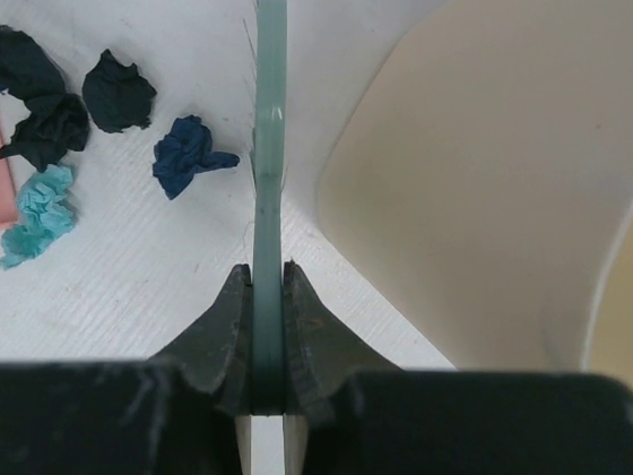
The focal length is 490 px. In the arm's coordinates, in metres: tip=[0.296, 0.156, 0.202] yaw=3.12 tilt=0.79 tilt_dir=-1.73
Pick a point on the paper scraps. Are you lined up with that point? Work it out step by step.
Paper scraps: pixel (119, 92)
Where the gripper would land if lowered straight down: (235, 212)
Offset right in the image ~ -0.071 m
Offset up in the image ~ 0.076 m
Image right, in the arm's axes = (cos(yaw), sin(yaw)) = (cos(3.12), sin(3.12)) = (-1.000, 0.022)
Image up, in the arm's axes = (-sin(yaw), cos(yaw)) = (-0.022, -1.000)
Move = offset right * image right + offset up * image up = -0.071 * (-1.000, 0.022) + 0.076 * (-0.022, -1.000) = (0.069, -0.078) m
New position = tip + move = (0.296, 0.156) + (0.069, -0.078) = (0.365, 0.078) m
Distance to move = sqrt(0.069**2 + (-0.078)**2) = 0.104 m
Lined up (within 0.02 m)? 0.104 >= 0.02, so no
